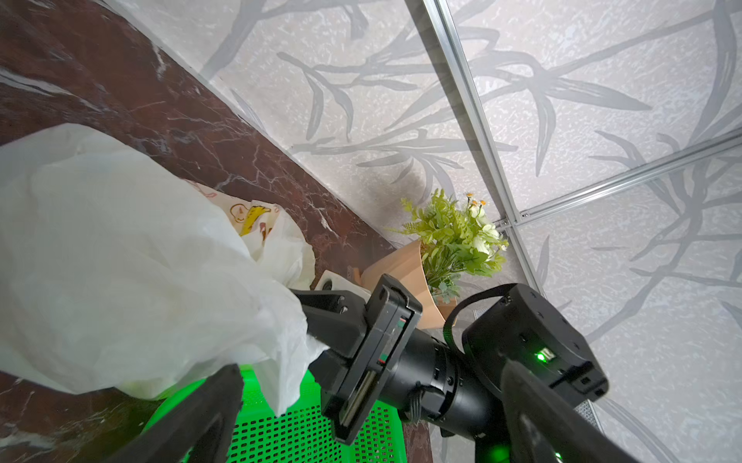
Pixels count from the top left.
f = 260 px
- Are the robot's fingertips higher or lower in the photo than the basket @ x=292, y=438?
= higher
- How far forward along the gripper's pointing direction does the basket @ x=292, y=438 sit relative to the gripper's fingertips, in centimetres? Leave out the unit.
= 14.1
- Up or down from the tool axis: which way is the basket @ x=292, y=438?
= down
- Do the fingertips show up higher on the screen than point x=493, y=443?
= yes
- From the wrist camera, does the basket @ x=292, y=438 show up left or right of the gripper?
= left
